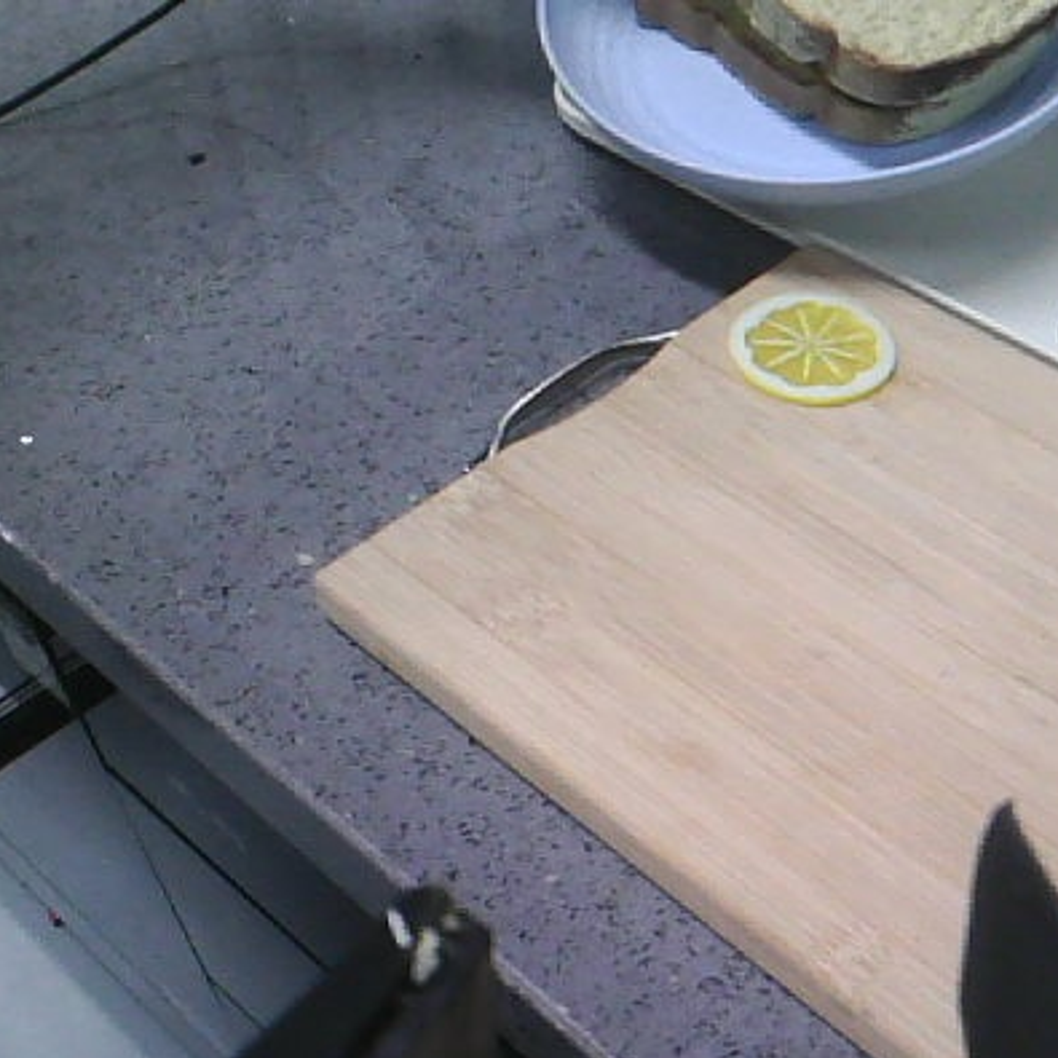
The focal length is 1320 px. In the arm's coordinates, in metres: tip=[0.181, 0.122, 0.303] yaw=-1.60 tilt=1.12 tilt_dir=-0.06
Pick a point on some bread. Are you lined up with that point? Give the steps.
Bread: pixel (871, 68)
Where the gripper would land if it went straight down: below the picture
Offset right in the picture ≈ 0.069 m
Offset up in the picture ≈ 0.429 m
Picture right, in the arm's axes = (cos(yaw), sin(yaw)) = (cos(-1.60), sin(-1.60)) = (-0.029, -1.000)
Picture up, in the arm's axes = (-sin(yaw), cos(yaw)) = (1.000, -0.029)
Move = offset right × picture right + offset up × picture up = 0.069 × (-0.029, -1.000) + 0.429 × (1.000, -0.029) = (0.427, -0.081) m
Goal = tip + move = (0.181, 0.122) + (0.427, -0.081) = (0.608, 0.041) m
Length of the move = √(0.427² + (-0.081)²) = 0.435 m
Lined up (within 0.02 m)? 0.435 ≥ 0.02, so no
